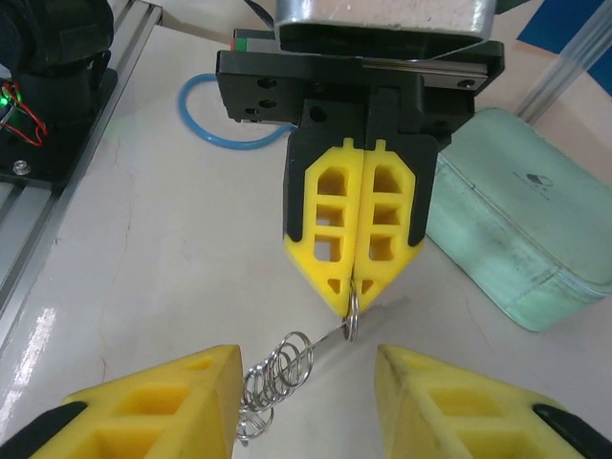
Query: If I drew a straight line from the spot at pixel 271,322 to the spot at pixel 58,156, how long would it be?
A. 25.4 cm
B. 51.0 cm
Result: A. 25.4 cm
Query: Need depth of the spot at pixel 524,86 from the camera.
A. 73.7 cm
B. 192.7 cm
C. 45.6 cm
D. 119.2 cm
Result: A. 73.7 cm
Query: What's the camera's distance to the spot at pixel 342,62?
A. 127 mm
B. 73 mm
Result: A. 127 mm
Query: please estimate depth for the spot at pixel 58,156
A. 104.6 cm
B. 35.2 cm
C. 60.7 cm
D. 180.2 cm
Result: B. 35.2 cm
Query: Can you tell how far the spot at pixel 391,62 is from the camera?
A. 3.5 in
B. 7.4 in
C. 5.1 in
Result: C. 5.1 in
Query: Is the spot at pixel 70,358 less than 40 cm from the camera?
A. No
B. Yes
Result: B. Yes
